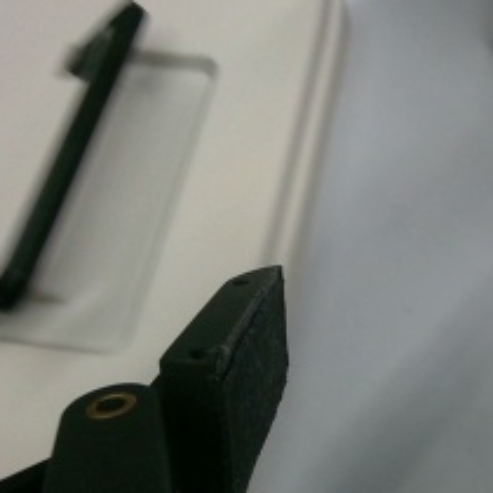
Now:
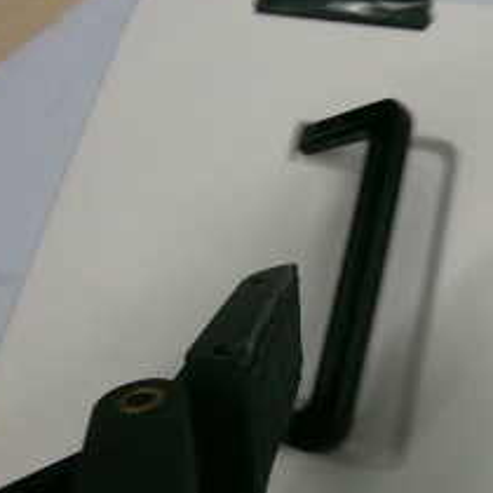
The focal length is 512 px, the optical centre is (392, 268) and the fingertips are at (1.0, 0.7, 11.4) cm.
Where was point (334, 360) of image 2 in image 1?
[28, 254]
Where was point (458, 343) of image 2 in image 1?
[194, 258]
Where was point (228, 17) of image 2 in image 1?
out of view
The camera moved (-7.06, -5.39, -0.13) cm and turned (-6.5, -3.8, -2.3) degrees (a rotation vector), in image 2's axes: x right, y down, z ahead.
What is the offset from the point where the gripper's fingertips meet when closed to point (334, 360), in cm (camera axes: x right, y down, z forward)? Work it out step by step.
Match in image 1: (28, 254)
Lens distortion: small
With the camera's turn undone = (28, 254) rotated by (6.5, 3.8, 2.3) degrees = (75, 184)
Parallax in x = 75 - 334 = -259 px
Pixels from centre = 75 - 392 = -317 px
Depth = (focal length * move right - pixels from centre * move ahead) / parallax = (512 * (-7.06) - (-317) * (-0.13)) / (-259) = (-3614.72 - 41.21) / (-259) = -3655.93 / (-259) = 14.1 cm
Right of the camera = (x - centre x) * depth / focal length = (334 - 392) * 14.1 / 512 = -1.6 cm
Down from the camera = (y - centre y) * depth / focal length = (360 - 268) * 14.1 / 512 = 2.5 cm
Offset = (right, down, depth) - fingertips = (-1.6, 2.5, 14.1) - (1.0, 0.7, 11.4) = (-2.6, 1.8, 2.7) cm
Between the fingers? no
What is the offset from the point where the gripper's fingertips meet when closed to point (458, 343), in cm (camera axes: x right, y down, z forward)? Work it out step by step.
Match in image 1: (194, 258)
Lens distortion: small
With the camera's turn undone = (194, 258) rotated by (6.5, 3.8, 2.3) degrees = (232, 193)
Parallax in x = 232 - 458 = -226 px
Pixels from centre = 232 - 392 = -160 px
Depth = (focal length * move right - pixels from centre * move ahead) / parallax = (512 * (-7.06) - (-160) * (-0.13)) / (-226) = (-3614.72 - 20.8) / (-226) = -3635.52 / (-226) = 16.1 cm
Right of the camera = (x - centre x) * depth / focal length = (458 - 392) * 16.1 / 512 = 2.1 cm
Down from the camera = (y - centre y) * depth / focal length = (343 - 268) * 16.1 / 512 = 2.4 cm
Offset = (right, down, depth) - fingertips = (2.1, 2.4, 16.1) - (1.0, 0.7, 11.4) = (1.1, 1.7, 4.7) cm
Between the fingers? no
